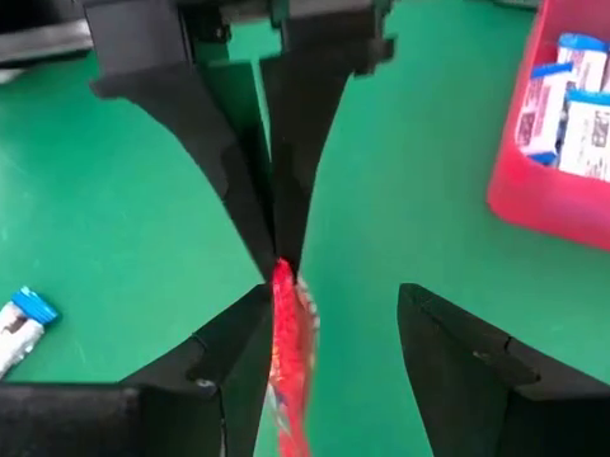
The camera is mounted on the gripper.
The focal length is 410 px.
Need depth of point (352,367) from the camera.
About 23.2 cm.

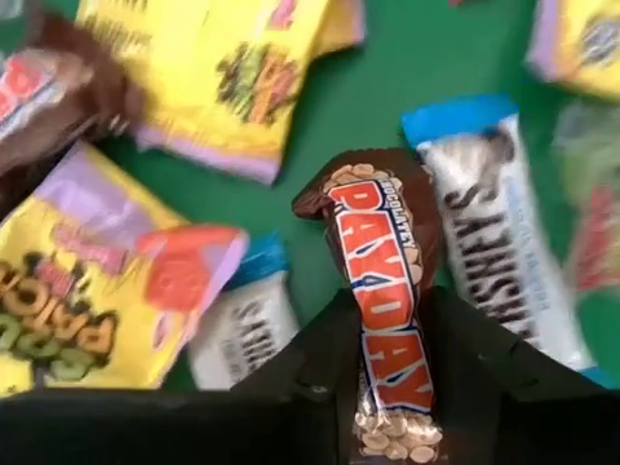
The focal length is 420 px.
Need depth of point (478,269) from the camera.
About 11.2 cm.

